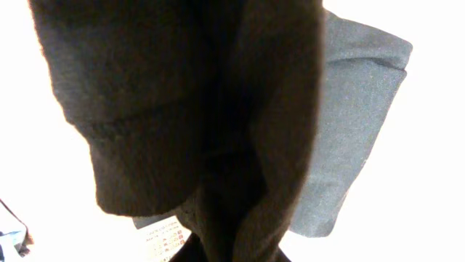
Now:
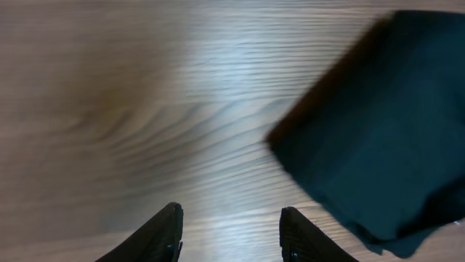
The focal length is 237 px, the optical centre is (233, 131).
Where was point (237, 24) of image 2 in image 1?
out of view
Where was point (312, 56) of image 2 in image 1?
out of view
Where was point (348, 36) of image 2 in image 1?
out of view
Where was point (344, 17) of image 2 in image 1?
out of view
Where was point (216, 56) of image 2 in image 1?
out of view
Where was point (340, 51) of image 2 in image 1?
out of view
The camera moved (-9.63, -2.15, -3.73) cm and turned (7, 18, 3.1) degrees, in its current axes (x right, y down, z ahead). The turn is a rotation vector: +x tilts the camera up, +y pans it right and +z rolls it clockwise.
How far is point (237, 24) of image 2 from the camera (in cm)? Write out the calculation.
Same point in image 1: out of view, so can't triangulate
Depth by eye ≈ 20.8 cm
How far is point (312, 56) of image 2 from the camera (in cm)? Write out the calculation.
Same point in image 1: out of view, so can't triangulate
Depth by eye ≈ 22.8 cm
